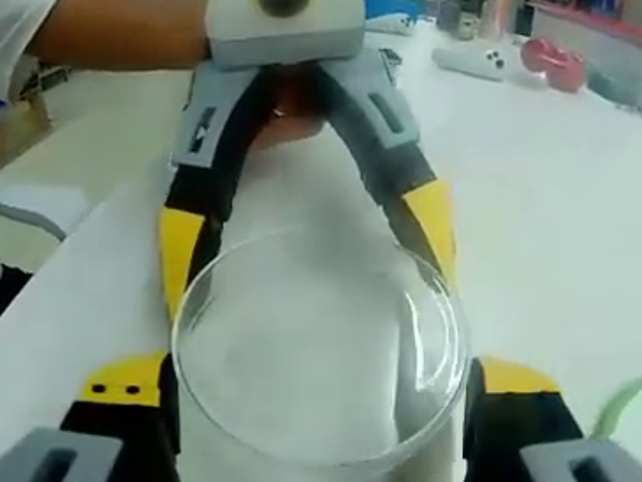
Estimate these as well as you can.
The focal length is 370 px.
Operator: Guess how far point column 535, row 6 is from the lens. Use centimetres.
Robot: I'd estimate 89.9 centimetres.
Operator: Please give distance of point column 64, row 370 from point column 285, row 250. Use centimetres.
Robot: Somewhere around 11.4 centimetres.
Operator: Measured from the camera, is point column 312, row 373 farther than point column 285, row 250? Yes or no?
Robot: no
